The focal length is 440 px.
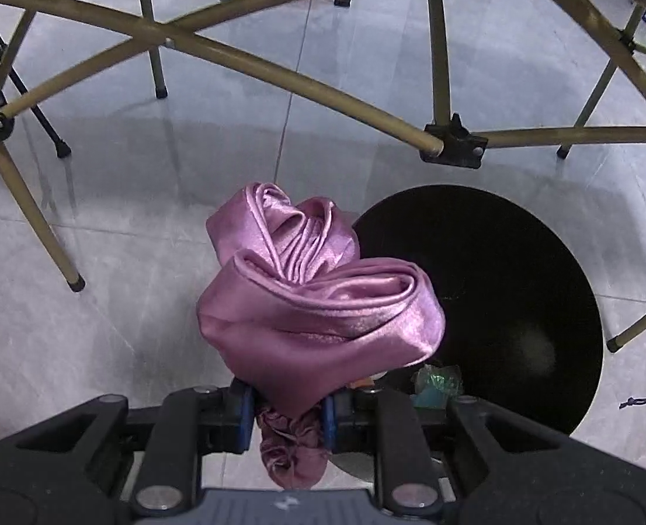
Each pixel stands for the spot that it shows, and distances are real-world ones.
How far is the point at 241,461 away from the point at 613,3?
264.2 centimetres

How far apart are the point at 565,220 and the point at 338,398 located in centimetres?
76.7

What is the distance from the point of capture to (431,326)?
0.116m

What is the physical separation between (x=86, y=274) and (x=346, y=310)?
0.569 meters

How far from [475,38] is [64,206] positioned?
108.1 cm

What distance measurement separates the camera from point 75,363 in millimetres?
495

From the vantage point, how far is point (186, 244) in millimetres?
607

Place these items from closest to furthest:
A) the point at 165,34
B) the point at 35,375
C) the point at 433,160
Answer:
the point at 165,34 < the point at 433,160 < the point at 35,375

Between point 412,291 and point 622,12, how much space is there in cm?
254.7

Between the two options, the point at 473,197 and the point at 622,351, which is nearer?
the point at 473,197

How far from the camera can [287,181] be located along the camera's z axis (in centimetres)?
68.7

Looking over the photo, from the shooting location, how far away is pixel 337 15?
1.009 m

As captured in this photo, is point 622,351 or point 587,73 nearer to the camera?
point 622,351

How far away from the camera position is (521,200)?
73.0cm

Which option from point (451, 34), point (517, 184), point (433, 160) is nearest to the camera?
point (433, 160)

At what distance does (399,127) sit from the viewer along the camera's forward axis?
0.957 ft

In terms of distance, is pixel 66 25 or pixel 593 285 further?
pixel 66 25

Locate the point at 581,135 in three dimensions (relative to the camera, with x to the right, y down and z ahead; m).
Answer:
(0.205, -0.099, 0.290)

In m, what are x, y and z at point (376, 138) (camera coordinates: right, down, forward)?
(0.098, -0.223, 0.764)

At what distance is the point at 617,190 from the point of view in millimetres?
793

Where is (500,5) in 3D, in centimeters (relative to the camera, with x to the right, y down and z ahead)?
(62.5, -87.4, 122.1)

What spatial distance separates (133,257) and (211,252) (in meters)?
0.116

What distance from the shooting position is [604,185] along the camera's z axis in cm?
79.4
